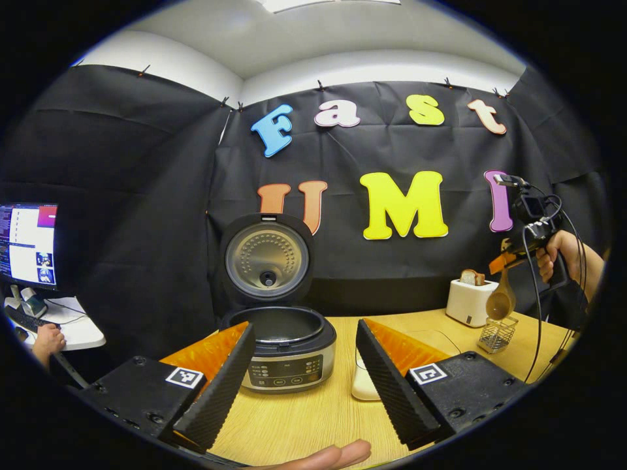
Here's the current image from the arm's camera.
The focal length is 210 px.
**Need the farther of the surface at <338, 310> and the surface at <422, 334> from the camera.**
The surface at <338, 310>

**What depth does the camera see the surface at <188, 247> at?**
32.0 inches

**What's the camera's distance to the surface at <213, 175>?**
36.6 inches

**Please tell me whether the surface at <270, 281> or the surface at <424, 192> is farther from the camera.**
The surface at <424, 192>

**Depth reading at the surface at <379, 153>?**
29.2 inches

**distance the surface at <379, 153> and the surface at <188, 247>**
37.1 inches

**what's the real distance the surface at <338, 310> to the surface at <270, 281>**
16.7 inches

